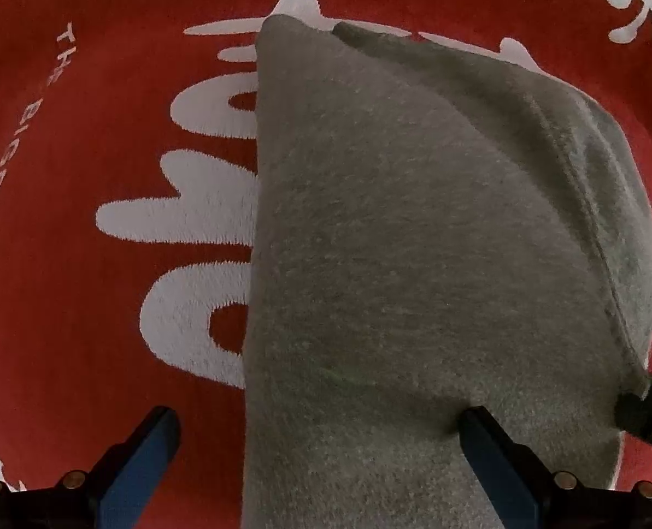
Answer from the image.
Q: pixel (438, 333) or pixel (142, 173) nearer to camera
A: pixel (438, 333)
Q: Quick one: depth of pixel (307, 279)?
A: 11.7 cm
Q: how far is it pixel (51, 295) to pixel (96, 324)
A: 4.7 cm
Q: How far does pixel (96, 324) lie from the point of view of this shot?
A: 15.4 cm
